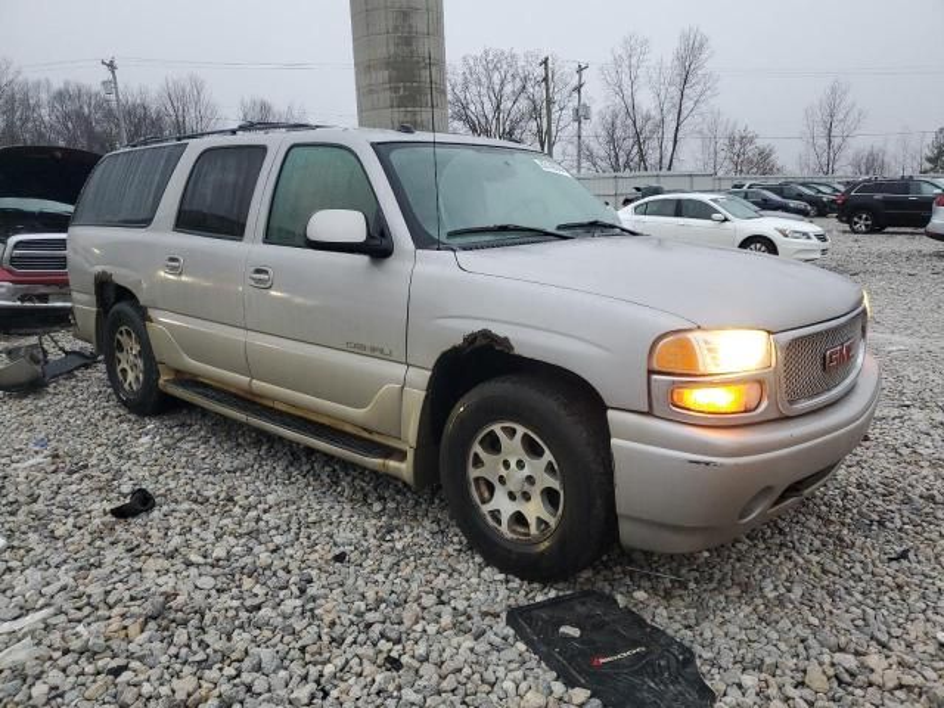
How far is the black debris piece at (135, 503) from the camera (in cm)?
365.4
